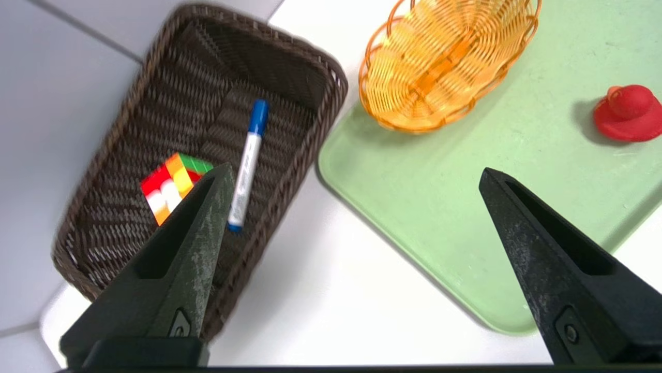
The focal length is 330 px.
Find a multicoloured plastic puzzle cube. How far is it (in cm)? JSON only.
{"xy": [166, 185], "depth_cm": 33.3}
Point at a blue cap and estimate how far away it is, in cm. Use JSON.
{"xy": [260, 106], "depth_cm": 37.4}
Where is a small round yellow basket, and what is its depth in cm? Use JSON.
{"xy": [445, 49], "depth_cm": 33.3}
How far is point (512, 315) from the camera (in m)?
0.302
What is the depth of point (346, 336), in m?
0.341
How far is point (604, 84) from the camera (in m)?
0.306
